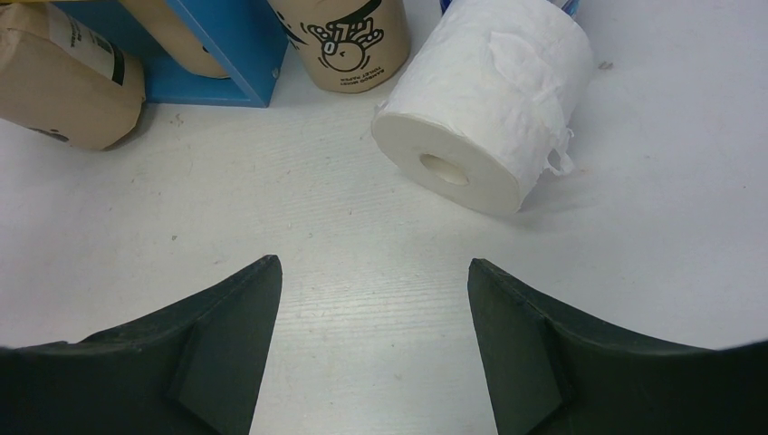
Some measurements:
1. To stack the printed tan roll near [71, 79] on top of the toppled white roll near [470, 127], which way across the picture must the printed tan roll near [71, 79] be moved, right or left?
right
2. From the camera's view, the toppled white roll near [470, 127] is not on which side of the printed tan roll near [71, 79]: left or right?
left
